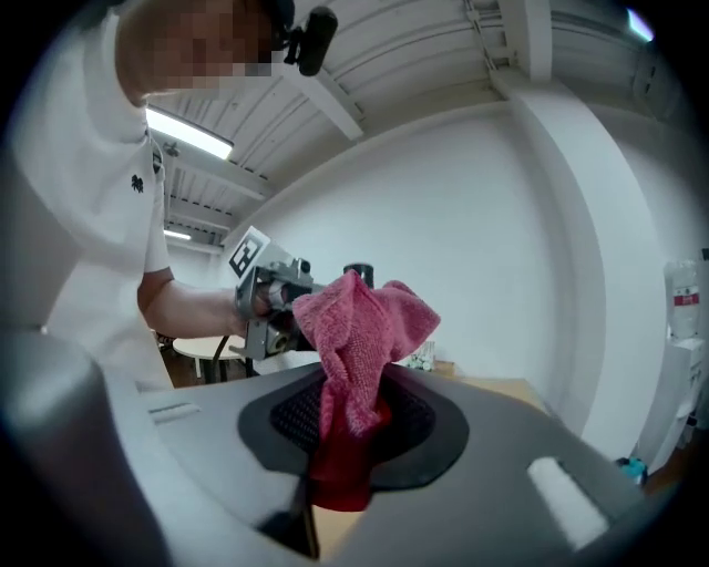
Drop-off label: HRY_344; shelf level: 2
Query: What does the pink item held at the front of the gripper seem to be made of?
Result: Soft, fuzzy fabric
Query: What depth would a depth sensor at the camera report for the cloth at <357, 333>? [cm]
Result: 9 cm
Query: When you look at this picture and think about how far things are from the camera, which would you say is nearer, the spot at pixel <381, 225> or the spot at pixel <218, 198>?
Result: the spot at pixel <381, 225>
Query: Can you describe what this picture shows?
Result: A wide-angle view from a gripper holding a pink cloth, with a person in a white shirt holding another device in a white-walled room.
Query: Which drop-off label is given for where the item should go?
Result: HRY_344
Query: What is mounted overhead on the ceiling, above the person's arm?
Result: A long light fixture
Query: The spot at pixel <400, 133> and the spot at pixel <441, 145>: which is further from the camera?
Result: the spot at pixel <400, 133>
Query: Is the spot at pixel <451, 168> nearer to the point the photo was taken from than the spot at pixel <494, 240>? (Y/N)
Result: N
